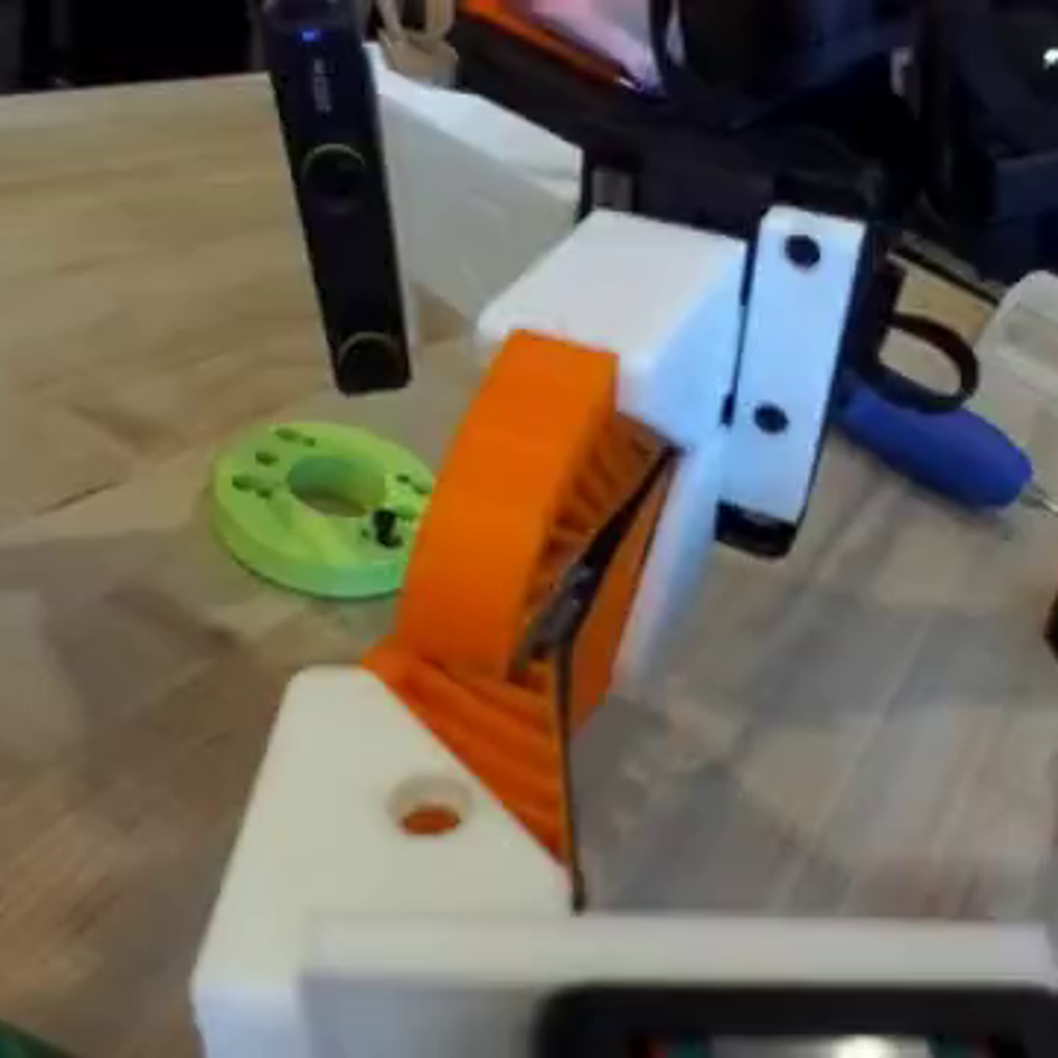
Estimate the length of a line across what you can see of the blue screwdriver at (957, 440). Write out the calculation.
Real size ≈ 4.5 cm
Opposite edges: (934, 488), (971, 414)
Apparent size = √((971 − 934)² + (488 − 414)²) = 83 px
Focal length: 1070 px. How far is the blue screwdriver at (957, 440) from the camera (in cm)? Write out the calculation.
Depth = focal length × real size / apparent size = 1070 × 4.5 / 83 = 58.0 cm
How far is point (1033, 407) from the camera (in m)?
0.77
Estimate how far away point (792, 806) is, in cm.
38.9
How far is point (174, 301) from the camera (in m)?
0.53
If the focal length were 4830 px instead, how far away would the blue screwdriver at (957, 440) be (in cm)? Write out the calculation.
Depth = focal length × real size / apparent size = 4830 × 4.5 / 83 = 261.9 cm
